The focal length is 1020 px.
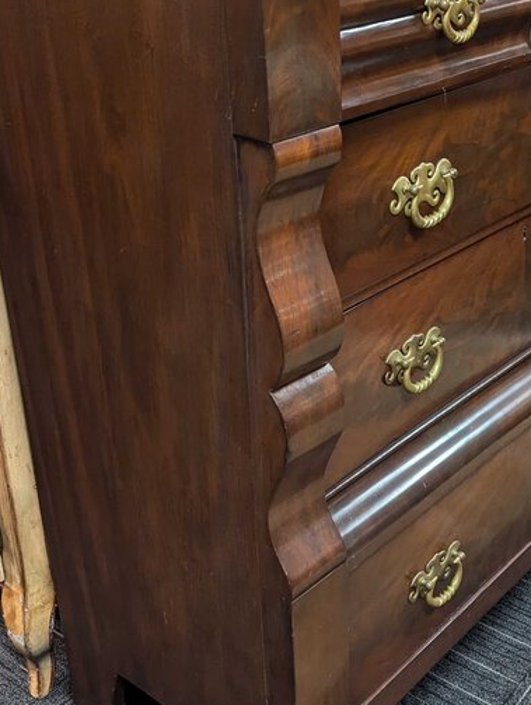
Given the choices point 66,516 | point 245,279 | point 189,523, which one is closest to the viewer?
point 245,279

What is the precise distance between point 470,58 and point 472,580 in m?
0.80

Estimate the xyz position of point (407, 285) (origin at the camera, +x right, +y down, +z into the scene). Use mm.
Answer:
(173, -82, 1228)

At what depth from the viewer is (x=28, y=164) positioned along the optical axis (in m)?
1.24

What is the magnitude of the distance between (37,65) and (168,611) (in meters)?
0.70

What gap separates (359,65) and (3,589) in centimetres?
105

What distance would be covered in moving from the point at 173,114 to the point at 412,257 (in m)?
0.35

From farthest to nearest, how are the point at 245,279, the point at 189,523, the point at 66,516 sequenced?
1. the point at 66,516
2. the point at 189,523
3. the point at 245,279

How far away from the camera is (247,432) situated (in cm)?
110

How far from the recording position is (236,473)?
115cm

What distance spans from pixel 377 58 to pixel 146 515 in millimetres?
643

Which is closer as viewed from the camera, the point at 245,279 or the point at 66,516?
the point at 245,279

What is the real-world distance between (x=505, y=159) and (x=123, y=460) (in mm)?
628

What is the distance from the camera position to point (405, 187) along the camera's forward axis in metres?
1.15

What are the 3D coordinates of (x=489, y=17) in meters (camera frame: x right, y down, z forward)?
(0.26, -0.38, 1.13)

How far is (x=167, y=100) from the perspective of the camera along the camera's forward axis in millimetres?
1010

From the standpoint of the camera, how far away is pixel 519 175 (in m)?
1.34

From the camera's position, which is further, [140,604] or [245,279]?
[140,604]

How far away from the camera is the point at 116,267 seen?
1.18m

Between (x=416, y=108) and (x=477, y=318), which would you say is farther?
(x=477, y=318)

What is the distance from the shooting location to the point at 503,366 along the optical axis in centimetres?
148

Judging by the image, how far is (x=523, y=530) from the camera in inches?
64.2

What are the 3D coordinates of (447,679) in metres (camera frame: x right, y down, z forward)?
(0.31, 0.55, 1.71)
